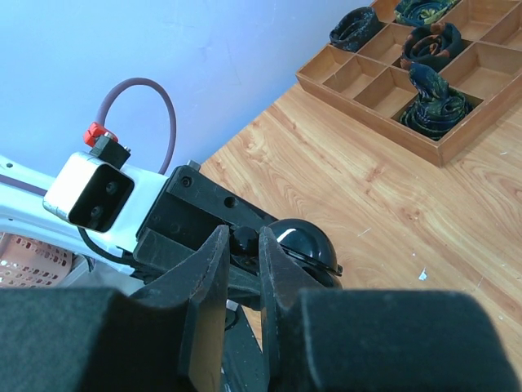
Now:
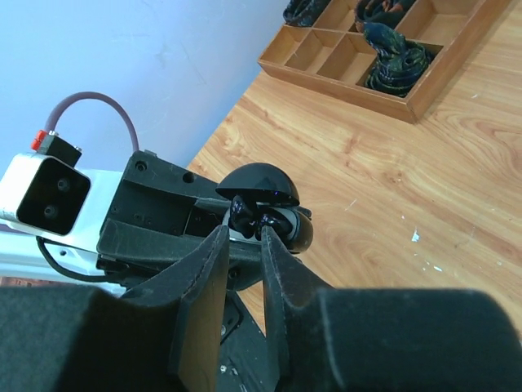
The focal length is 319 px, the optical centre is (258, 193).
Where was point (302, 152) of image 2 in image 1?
[324, 171]
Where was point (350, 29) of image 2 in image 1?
[393, 64]
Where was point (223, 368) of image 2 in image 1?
hidden
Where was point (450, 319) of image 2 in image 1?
on the gripper
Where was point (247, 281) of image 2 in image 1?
hidden
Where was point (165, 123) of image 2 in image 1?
[194, 115]
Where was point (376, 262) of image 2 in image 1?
hidden
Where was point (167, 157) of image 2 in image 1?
[188, 147]
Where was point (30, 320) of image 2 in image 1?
on the gripper
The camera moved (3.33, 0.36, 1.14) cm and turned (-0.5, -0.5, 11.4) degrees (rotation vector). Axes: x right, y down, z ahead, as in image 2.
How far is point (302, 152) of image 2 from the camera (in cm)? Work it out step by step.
Match in image 1: (324, 171)
Lens distortion: small
Corrected for the turn = (324, 171) rotated by (0.5, 0.5, -11.4) degrees = (321, 155)
Parallax in x = 321 - 302 = 19 px
Pixels from centre = 321 - 258 = 63 px
Depth = (focal length × move right - pixels from centre × move ahead) / parallax = (319 × 3.33 - 63 × 1.14) / 19 = (1062.27 - 71.82) / 19 = 990.45 / 19 = 52.1 cm
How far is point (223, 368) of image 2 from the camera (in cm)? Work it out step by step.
Match in image 1: hidden, so can't triangulate
Depth by eye ≈ 44.1 cm
